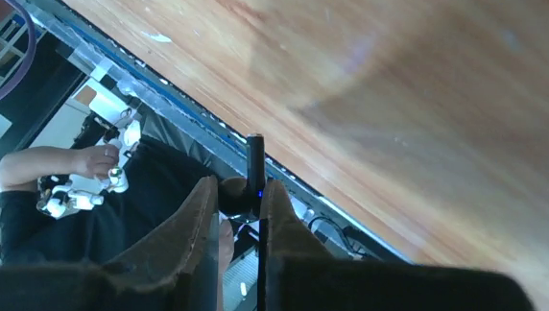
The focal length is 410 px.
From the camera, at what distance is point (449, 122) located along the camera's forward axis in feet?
0.253

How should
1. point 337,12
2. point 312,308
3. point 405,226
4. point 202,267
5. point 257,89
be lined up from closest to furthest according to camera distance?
point 312,308, point 337,12, point 202,267, point 257,89, point 405,226

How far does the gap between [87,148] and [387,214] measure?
956mm

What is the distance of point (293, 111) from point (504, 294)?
11.4cm

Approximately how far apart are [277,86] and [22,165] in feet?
3.433

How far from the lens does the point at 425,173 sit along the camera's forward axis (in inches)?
4.45

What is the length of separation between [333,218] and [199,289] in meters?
0.321

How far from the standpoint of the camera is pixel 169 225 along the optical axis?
0.321 ft

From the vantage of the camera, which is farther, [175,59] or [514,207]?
[175,59]

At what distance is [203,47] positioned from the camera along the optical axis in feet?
0.477

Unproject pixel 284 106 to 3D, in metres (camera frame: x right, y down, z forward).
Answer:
(0.003, -0.017, 0.145)

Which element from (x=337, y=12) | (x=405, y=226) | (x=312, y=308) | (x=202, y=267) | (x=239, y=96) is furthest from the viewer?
(x=405, y=226)

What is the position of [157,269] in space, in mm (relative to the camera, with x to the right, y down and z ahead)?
(-20, 20, 71)

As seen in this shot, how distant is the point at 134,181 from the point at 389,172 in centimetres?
96.5

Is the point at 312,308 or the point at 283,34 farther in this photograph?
the point at 283,34

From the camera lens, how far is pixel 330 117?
12.2cm

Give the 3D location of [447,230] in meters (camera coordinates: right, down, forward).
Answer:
(0.063, 0.027, 0.155)

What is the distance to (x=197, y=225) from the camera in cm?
9.7

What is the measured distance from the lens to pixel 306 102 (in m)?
0.124

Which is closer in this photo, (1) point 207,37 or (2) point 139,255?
(2) point 139,255

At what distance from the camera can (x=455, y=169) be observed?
0.315ft

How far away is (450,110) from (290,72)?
47mm

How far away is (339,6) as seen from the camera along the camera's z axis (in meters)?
0.065
